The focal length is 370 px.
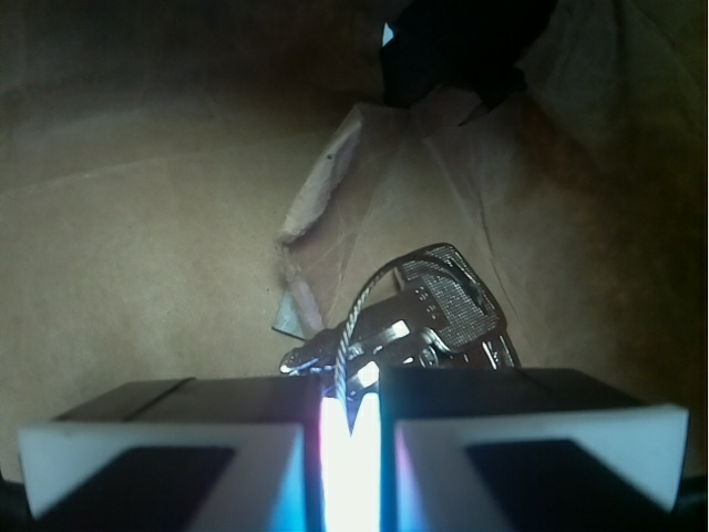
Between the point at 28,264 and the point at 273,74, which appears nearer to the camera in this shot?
the point at 28,264

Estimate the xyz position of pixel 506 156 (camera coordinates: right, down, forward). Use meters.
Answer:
(0.042, -0.028, 0.089)

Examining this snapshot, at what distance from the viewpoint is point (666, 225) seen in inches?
2.85

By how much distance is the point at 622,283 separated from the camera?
83 millimetres

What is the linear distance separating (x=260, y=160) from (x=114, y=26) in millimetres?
41

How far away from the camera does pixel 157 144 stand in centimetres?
7.9

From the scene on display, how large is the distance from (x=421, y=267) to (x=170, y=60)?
0.075 meters

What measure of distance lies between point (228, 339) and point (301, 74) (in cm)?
6.8

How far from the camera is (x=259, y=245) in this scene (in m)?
0.081

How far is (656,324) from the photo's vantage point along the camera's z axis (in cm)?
7.9

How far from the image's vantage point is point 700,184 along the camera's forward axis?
62mm

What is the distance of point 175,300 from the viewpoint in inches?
2.86

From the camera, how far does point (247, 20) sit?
0.082 meters

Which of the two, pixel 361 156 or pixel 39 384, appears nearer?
pixel 39 384

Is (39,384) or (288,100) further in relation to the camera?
(288,100)

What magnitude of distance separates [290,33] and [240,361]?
0.256ft

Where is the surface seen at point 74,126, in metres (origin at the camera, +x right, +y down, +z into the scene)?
(-0.056, -0.031, 0.073)

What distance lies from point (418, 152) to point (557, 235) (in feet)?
0.135

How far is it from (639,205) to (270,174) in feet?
0.275

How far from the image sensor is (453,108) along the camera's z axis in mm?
89

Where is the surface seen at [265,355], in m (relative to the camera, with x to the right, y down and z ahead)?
(-0.015, 0.017, 0.075)
